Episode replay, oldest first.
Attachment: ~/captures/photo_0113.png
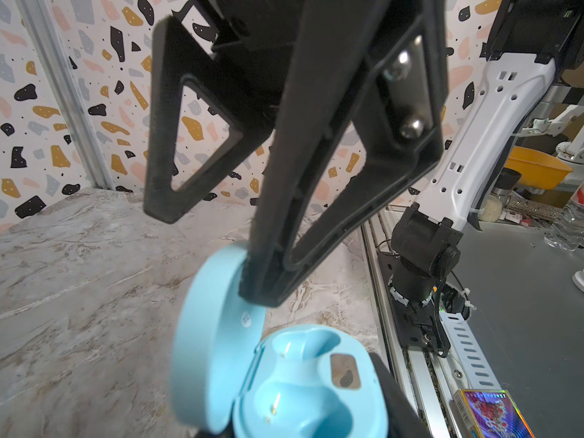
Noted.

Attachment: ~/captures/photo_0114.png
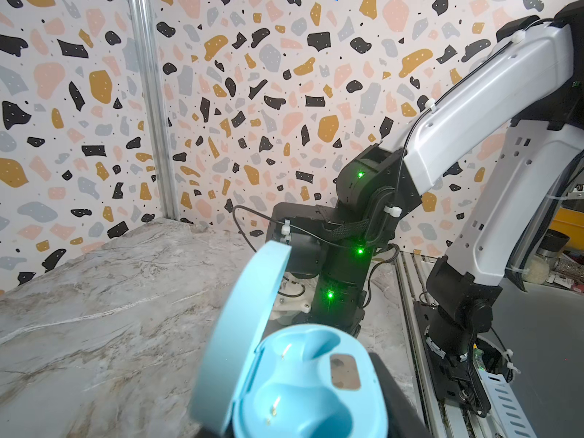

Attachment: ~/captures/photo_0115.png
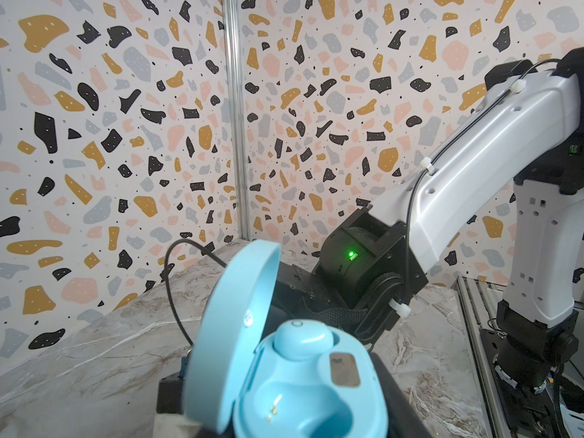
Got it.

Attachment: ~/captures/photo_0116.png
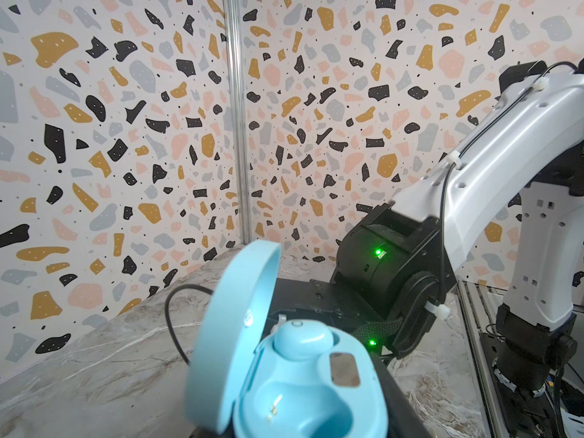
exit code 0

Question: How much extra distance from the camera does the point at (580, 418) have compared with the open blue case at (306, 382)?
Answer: 10.1 in

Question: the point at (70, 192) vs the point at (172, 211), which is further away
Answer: the point at (172, 211)

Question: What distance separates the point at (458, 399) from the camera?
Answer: 14.3 in

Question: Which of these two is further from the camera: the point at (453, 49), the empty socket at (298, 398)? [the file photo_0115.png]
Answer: the point at (453, 49)

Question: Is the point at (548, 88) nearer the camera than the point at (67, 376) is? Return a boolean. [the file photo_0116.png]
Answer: true

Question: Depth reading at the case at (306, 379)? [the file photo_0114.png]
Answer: 2.6 in

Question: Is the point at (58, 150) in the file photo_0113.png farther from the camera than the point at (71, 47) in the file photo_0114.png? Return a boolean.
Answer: true

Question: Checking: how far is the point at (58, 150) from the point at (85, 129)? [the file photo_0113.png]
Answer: 2.8 in

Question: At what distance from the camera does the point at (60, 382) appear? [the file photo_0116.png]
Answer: 16.3 in

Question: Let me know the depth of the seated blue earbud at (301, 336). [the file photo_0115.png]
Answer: 3.2 in

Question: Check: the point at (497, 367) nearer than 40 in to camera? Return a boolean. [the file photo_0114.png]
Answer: true

